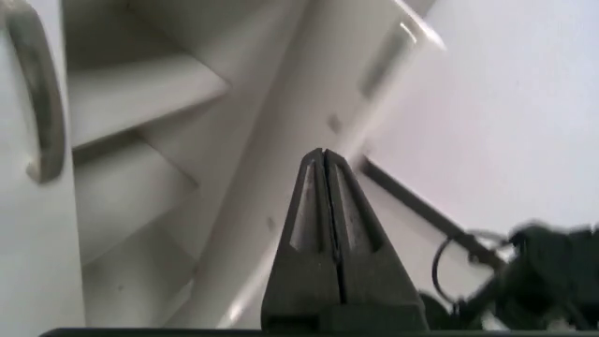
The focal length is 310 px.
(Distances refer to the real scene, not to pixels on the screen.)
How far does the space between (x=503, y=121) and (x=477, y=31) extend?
255mm

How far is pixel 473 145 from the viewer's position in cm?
89.4

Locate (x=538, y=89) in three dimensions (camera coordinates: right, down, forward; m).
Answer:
(0.625, -0.213, 0.761)

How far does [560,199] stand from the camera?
33.73 inches

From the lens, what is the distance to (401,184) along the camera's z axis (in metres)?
1.048

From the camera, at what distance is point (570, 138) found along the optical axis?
30.66 inches

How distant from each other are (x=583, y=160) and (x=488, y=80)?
337 millimetres

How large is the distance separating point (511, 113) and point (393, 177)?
389 millimetres

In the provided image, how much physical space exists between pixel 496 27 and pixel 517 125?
0.270 metres

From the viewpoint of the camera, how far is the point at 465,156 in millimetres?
920

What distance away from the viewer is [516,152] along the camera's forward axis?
850 millimetres

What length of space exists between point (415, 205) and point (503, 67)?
1.610 ft

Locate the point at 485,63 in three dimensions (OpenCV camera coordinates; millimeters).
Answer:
(499, -288, 784)

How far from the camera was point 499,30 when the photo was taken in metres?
0.739

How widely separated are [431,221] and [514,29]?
24.23 inches

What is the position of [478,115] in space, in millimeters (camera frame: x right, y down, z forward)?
(519, -161, 848)

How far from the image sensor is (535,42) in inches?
28.41

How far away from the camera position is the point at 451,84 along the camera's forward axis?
84.1cm
